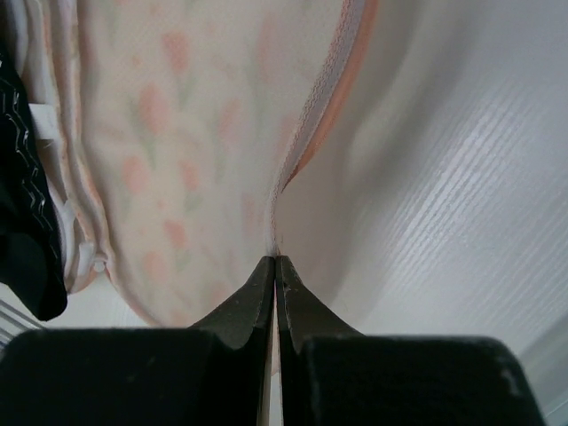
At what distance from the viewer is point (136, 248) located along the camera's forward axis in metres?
0.27

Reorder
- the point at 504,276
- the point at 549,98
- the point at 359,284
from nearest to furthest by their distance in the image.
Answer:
the point at 549,98 < the point at 504,276 < the point at 359,284

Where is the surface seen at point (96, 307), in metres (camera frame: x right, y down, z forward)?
(-0.173, 0.084, 0.317)

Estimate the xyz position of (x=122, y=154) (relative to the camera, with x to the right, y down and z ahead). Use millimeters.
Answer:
(-109, -41, 234)

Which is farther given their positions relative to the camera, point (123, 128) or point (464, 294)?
point (123, 128)

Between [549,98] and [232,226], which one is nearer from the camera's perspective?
[549,98]

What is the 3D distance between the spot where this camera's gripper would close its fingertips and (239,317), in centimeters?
6.5

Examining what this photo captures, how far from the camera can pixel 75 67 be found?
0.683 ft

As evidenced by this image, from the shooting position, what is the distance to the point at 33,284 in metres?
0.27

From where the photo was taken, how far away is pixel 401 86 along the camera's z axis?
16.4 cm

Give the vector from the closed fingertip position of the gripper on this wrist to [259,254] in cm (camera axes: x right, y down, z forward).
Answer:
(-1.2, 0.5, 8.2)

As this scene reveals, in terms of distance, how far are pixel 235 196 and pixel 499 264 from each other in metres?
0.15

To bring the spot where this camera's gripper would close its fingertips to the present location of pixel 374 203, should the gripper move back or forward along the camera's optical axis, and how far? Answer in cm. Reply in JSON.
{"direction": "forward", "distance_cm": 4.2}

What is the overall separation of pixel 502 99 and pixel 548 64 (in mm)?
20

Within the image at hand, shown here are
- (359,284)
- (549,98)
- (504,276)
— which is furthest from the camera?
(359,284)

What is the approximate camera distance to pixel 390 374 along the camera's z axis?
3.2 cm

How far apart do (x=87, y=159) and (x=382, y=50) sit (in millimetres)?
203

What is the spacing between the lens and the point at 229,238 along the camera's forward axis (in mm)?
234

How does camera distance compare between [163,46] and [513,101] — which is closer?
[513,101]

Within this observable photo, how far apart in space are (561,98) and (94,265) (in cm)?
31.4

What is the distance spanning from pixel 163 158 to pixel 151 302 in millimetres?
129

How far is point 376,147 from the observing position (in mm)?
179

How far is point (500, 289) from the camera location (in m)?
0.19

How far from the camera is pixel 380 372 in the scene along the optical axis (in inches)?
1.26

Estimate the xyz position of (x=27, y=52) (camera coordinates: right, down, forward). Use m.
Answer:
(-0.152, -0.096, 0.203)

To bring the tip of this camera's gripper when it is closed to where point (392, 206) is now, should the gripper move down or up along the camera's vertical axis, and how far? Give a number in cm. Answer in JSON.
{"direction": "up", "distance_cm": 2.5}

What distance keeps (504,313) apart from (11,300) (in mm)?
447
